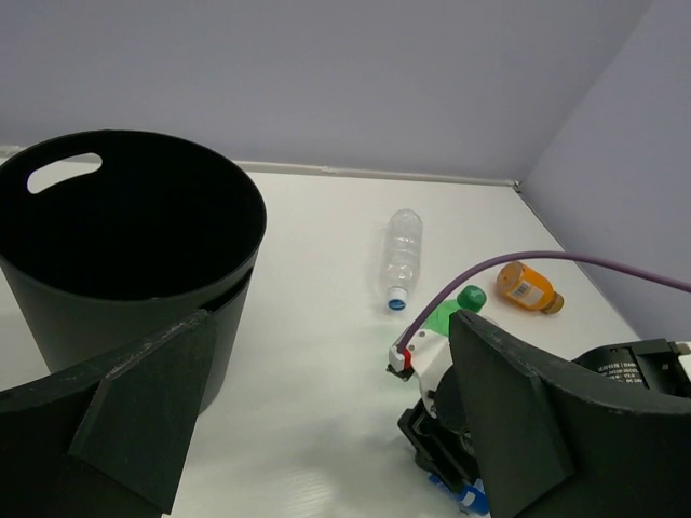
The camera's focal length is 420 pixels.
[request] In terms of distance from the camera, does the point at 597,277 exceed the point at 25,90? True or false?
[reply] True
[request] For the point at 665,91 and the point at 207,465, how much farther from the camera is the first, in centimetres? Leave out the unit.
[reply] 37.8
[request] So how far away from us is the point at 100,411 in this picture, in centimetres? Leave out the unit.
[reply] 8.0
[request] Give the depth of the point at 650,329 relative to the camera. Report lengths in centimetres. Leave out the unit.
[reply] 84.7
